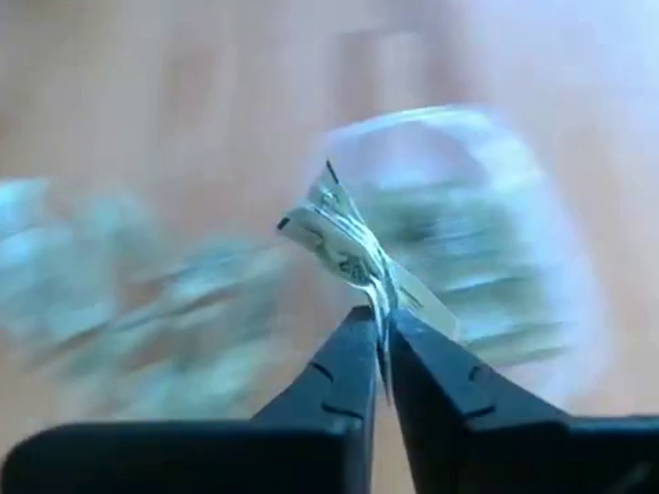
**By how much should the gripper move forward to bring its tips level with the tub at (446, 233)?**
5 in

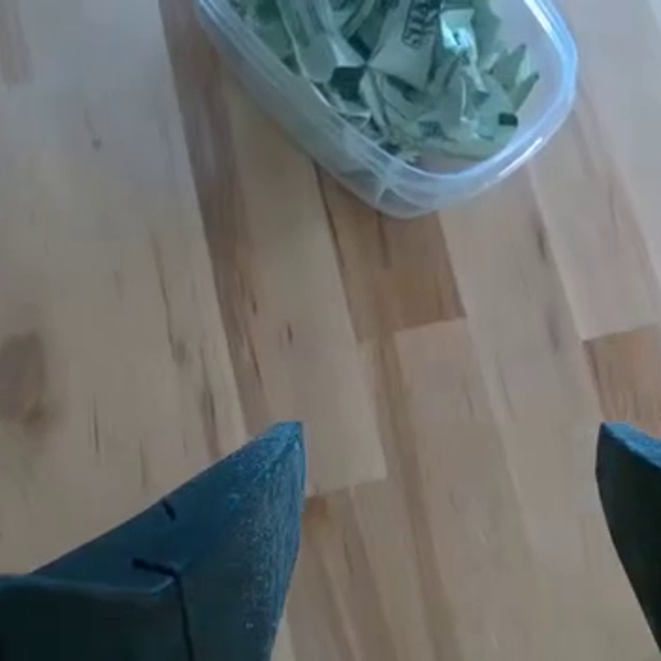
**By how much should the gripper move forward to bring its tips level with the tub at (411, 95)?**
5 in

